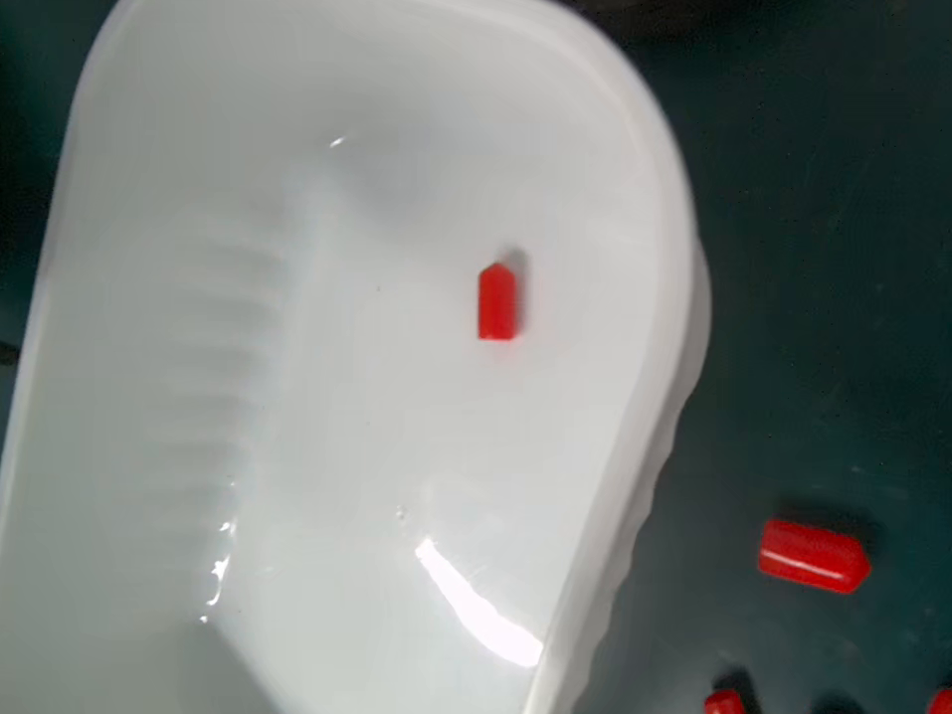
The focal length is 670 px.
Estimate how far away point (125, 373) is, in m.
0.202
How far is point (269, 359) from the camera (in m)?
0.232
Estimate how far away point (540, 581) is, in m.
0.191
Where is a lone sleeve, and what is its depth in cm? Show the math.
Position in the image: (499, 301)
Edge pixels: (498, 264), (498, 340)
Size in the image = 340 - 264 = 76 px
Actual size ≈ 2.0 cm
Distance = focal length × actual size / size in the image = 670 × 2.0 / 76 = 17.6 cm
